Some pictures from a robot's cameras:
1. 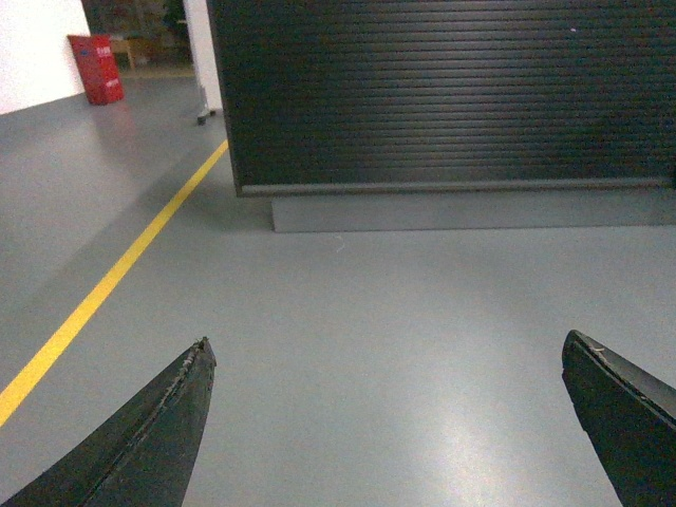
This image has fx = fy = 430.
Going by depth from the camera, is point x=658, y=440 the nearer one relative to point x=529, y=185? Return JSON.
{"answer": true}
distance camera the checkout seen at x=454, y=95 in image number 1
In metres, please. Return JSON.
{"answer_m": 1.115}
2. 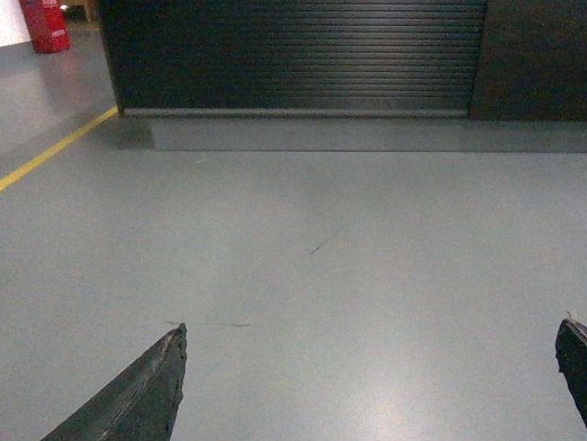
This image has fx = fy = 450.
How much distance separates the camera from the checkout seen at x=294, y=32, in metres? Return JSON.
{"answer_m": 1.499}
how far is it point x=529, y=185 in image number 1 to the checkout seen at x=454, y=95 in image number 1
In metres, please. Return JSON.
{"answer_m": 0.346}
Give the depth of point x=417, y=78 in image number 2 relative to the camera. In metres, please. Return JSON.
{"answer_m": 1.519}
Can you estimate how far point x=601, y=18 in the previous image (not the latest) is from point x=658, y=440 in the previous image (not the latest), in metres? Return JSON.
{"answer_m": 1.260}
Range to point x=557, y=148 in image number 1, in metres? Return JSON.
{"answer_m": 1.178}
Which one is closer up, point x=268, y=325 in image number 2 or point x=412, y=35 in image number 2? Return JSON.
{"answer": "point x=268, y=325 in image number 2"}
